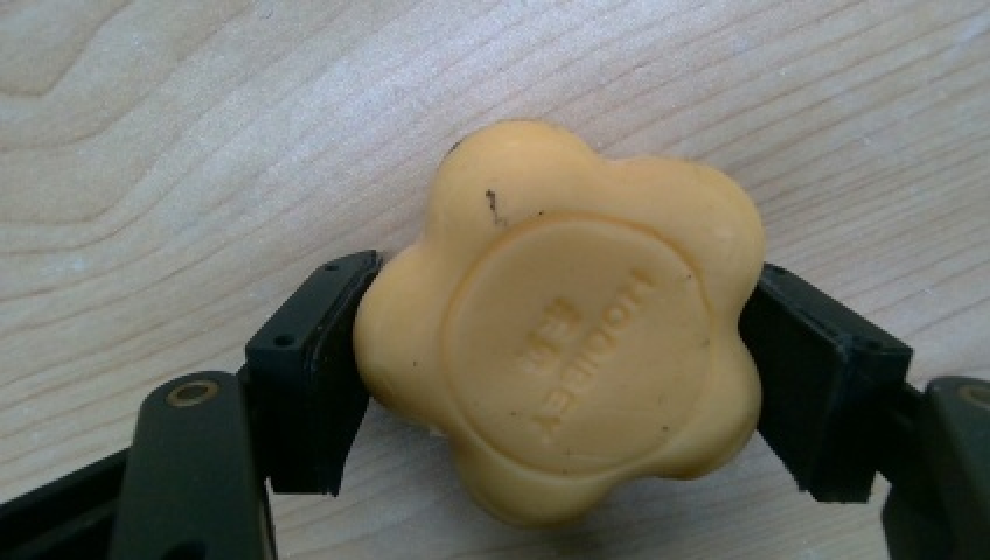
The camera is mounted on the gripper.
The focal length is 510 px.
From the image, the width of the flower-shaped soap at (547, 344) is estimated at 2.1 inches.
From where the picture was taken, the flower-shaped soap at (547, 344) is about 2.5 inches away.
